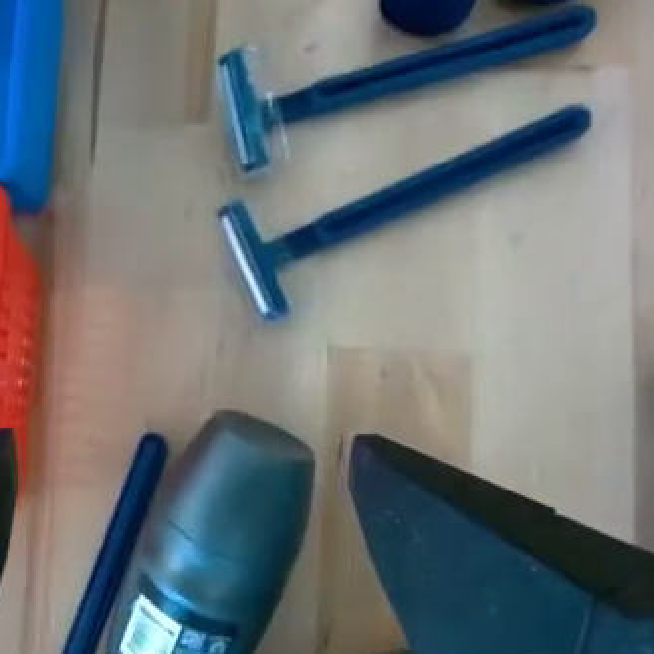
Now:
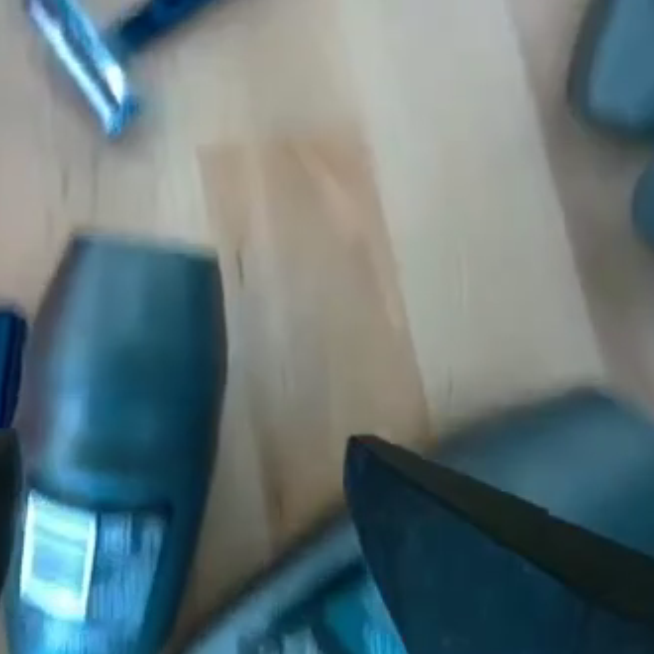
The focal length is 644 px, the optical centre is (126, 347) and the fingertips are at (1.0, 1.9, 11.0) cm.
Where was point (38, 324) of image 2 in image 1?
[173, 472]
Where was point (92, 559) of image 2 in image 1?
[174, 645]
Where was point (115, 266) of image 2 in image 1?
[239, 453]
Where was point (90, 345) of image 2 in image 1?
[207, 504]
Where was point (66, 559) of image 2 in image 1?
[157, 638]
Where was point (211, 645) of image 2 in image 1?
out of view
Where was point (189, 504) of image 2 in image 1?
[249, 635]
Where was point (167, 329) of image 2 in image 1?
[265, 510]
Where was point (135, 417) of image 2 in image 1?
[227, 565]
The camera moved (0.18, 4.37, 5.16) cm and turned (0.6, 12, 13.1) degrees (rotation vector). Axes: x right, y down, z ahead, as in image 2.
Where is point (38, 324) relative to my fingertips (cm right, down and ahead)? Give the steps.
In image 1: (173, 472)
Lens distortion: small
With the camera's turn undone = (173, 472) rotated by (-0.6, -12, -13.1) degrees = (67, 481)
Disparity in y = 481 − 324 = 157 px
Pixels from centre = 481 − 347 = 134 px
Depth = (focal length × move down − pixels from centre × move ahead) ÷ disparity = (644 × 4.37 − 134 × 5.16) ÷ 157 = (2814.28 − 691.44) ÷ 157 = 2122.84 ÷ 157 = 13.5 cm
Right of the camera = (x − centre x) × depth ÷ focal length = (38 − 126) × 13.5 ÷ 644 = -1.8 cm
Down from the camera = (y − centre y) × depth ÷ focal length = (324 − 347) × 13.5 ÷ 644 = -0.5 cm
Offset = (right, down, depth) − fingertips = (-1.8, -0.5, 13.5) − (1.0, 1.9, 11.0) = (-2.8, -2.4, 2.5) cm
If I closed now, would that point be between the fingertips? no
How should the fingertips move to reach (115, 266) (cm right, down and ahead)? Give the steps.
In image 1: (239, 453)
Lens distortion: small
With the camera's turn undone = (239, 453) rotated by (-0.6, -12, -13.1) degrees = (126, 445)
Disparity in y = 445 − 266 = 179 px
Pixels from centre = 445 − 347 = 98 px
Depth = (focal length × move down − pixels from centre × move ahead) ÷ disparity = (644 × 4.37 − 98 × 5.16) ÷ 179 = (2814.28 − 505.68) ÷ 179 = 2308.6 ÷ 179 = 12.9 cm
Right of the camera = (x − centre x) × depth ÷ focal length = (115 − 126) × 12.9 ÷ 644 = -0.2 cm
Down from the camera = (y − centre y) × depth ÷ focal length = (266 − 347) × 12.9 ÷ 644 = -1.6 cm
Offset = (right, down, depth) − fingertips = (-0.2, -1.6, 12.9) − (1.0, 1.9, 11.0) = (-1.2, -3.5, 1.9) cm
If I closed now, would that point be between the fingertips? no
